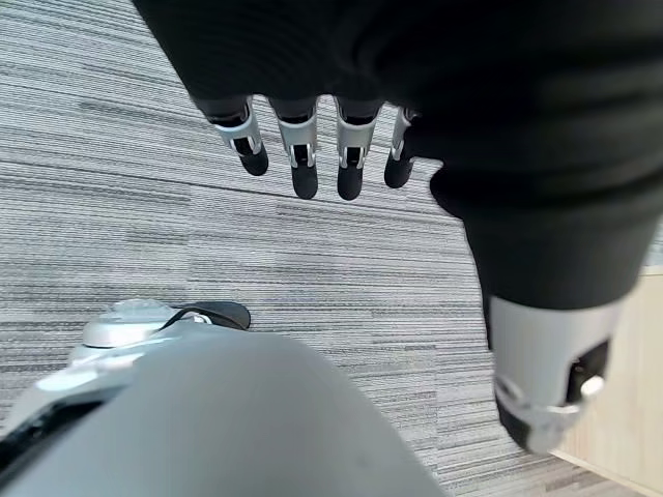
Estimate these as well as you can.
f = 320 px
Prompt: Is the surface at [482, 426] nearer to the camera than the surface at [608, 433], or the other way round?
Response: The surface at [608, 433]

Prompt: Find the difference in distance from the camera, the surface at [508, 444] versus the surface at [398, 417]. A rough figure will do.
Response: 5 inches

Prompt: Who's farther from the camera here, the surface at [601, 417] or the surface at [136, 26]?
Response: The surface at [601, 417]

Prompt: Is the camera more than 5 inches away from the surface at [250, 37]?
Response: No

